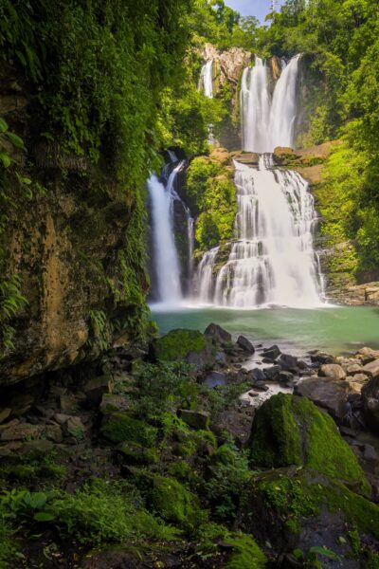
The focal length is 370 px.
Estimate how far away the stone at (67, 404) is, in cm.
523.4
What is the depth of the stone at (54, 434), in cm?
441.4
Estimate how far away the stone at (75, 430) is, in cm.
462.1
